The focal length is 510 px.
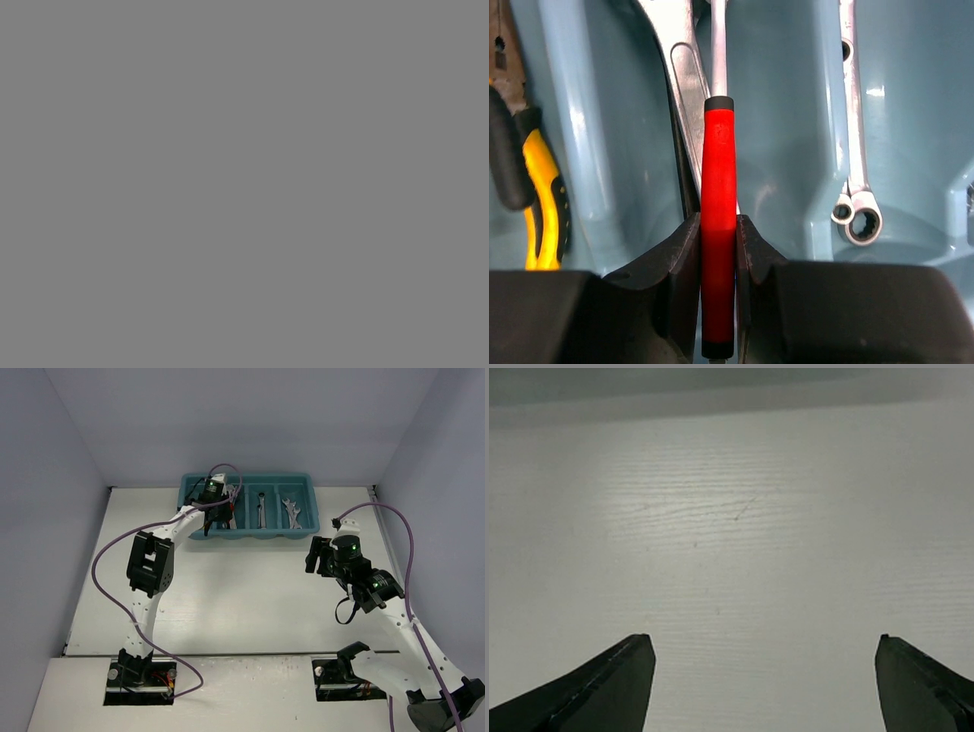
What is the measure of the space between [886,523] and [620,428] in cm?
21.2

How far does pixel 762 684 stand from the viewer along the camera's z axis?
13.72 inches

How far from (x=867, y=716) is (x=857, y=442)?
0.616 feet

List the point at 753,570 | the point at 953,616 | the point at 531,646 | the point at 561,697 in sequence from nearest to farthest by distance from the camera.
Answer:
the point at 561,697 < the point at 953,616 < the point at 753,570 < the point at 531,646

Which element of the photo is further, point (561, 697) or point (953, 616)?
point (953, 616)

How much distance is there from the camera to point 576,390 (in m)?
0.417

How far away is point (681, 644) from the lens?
0.366m

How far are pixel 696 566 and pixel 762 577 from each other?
0.162ft

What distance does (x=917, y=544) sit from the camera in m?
0.338

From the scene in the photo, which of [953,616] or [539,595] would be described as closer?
[953,616]

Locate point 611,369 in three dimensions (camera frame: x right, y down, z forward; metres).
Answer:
(-0.093, -0.140, 0.412)

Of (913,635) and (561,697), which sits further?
(913,635)

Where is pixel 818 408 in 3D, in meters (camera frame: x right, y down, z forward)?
(0.063, -0.101, 0.369)

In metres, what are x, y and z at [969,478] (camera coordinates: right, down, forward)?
(0.160, -0.049, 0.337)

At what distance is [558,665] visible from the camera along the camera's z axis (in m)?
0.386

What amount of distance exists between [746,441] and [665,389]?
0.078 metres

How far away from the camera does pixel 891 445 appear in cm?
35.2

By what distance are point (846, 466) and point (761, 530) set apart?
0.075m

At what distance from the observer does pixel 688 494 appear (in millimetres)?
382

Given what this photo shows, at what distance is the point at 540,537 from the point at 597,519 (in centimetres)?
4.9

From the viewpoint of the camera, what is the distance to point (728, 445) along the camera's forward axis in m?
0.380

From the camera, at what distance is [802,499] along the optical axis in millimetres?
361

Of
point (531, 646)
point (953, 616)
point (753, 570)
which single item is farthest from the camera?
point (531, 646)
